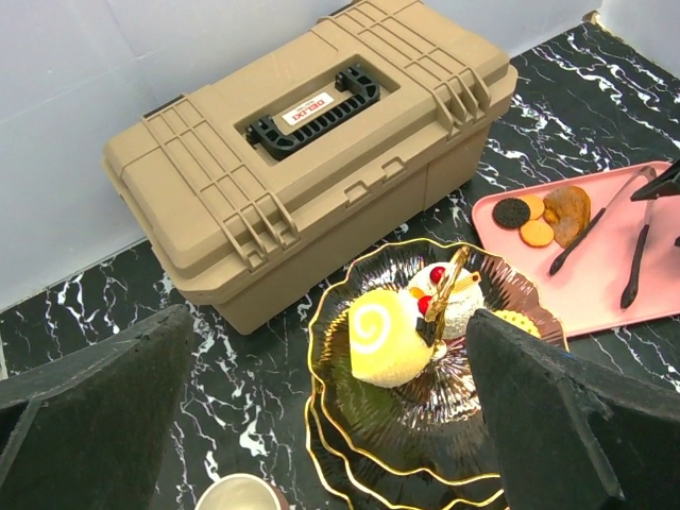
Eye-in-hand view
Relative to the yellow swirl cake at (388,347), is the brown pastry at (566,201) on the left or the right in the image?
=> right
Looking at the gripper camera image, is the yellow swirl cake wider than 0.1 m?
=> nope
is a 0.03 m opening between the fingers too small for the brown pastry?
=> yep
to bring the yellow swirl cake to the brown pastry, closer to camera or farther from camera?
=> farther
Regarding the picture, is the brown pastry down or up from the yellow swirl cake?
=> up
